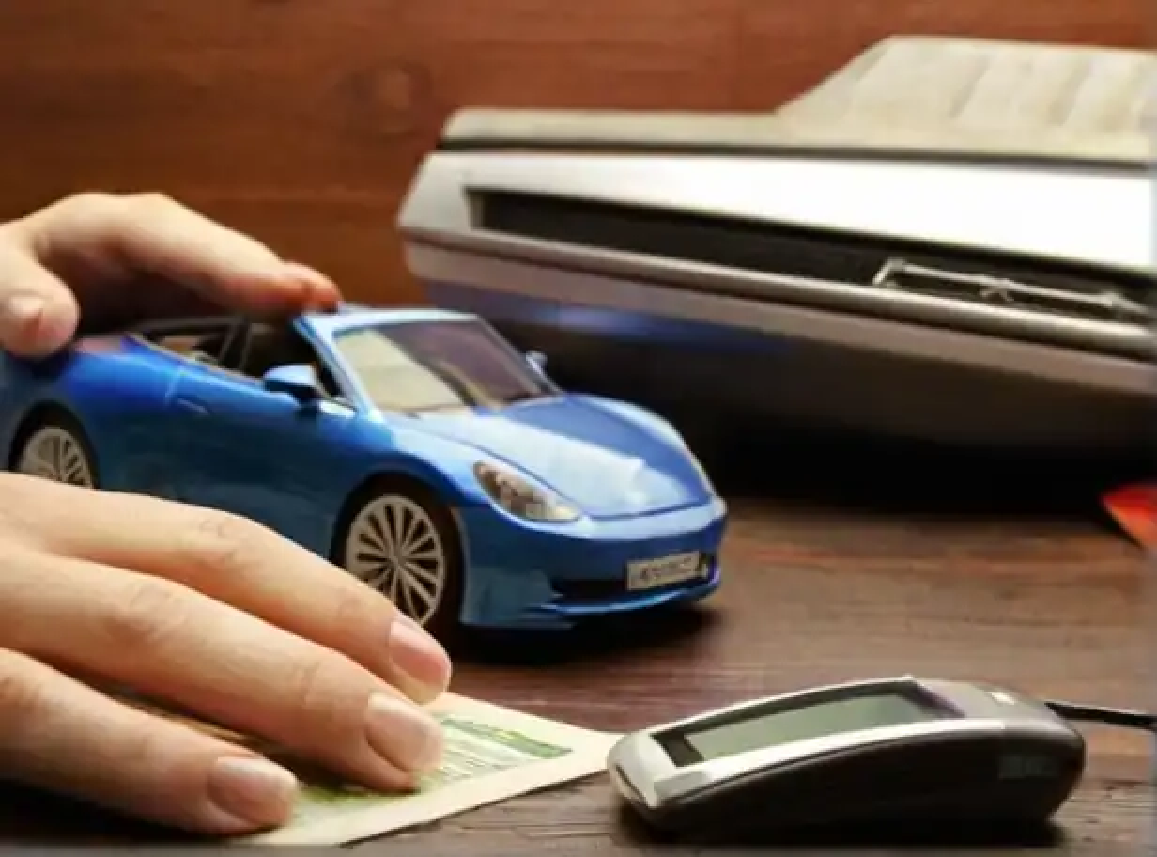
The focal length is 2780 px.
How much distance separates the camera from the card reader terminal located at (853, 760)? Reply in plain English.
The range from the camera to the card reader terminal located at (853, 760) is 19.8 inches.
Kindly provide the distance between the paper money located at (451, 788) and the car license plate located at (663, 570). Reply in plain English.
The paper money located at (451, 788) and the car license plate located at (663, 570) are 3.7 inches apart.
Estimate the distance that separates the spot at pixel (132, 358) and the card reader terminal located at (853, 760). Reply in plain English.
The distance of the spot at pixel (132, 358) from the card reader terminal located at (853, 760) is about 8.4 inches.
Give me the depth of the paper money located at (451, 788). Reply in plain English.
The depth of the paper money located at (451, 788) is 20.9 inches.
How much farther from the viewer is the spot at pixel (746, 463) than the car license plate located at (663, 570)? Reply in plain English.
The spot at pixel (746, 463) is farther from the camera than the car license plate located at (663, 570) by 7.1 inches.
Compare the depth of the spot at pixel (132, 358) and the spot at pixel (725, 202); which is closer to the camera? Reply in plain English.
Of the spot at pixel (132, 358) and the spot at pixel (725, 202), the shallower in depth is the spot at pixel (132, 358).
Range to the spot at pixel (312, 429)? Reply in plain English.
Looking through the camera, the spot at pixel (312, 429) is about 23.7 inches away.
